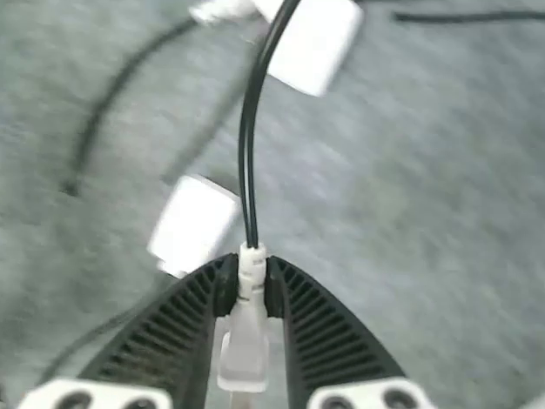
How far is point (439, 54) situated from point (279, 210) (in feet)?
0.419

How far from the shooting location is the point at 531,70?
223 mm

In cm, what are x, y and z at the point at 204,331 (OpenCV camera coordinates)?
(-1.7, 3.1, 9.6)

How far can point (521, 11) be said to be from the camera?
8.73 inches

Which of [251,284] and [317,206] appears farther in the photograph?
[317,206]

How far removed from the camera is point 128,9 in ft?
0.751

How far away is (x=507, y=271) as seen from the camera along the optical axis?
0.227 metres

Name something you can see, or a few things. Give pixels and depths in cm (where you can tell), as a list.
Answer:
- white outlet block (193,224): 23.0 cm
- white two-prong plug (243,351)

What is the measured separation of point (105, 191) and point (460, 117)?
21.1 cm

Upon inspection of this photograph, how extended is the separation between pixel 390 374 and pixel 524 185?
19.2cm

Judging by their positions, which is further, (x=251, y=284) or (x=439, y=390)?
(x=439, y=390)

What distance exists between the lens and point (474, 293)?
0.229 m

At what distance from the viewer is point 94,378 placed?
0.258 feet

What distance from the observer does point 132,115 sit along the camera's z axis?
23.2 centimetres

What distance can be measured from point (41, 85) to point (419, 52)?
0.221m

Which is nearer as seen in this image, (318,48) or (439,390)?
(318,48)

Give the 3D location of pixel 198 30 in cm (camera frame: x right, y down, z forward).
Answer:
(-4.2, -10.1, 22.8)

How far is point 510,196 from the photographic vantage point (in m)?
0.225
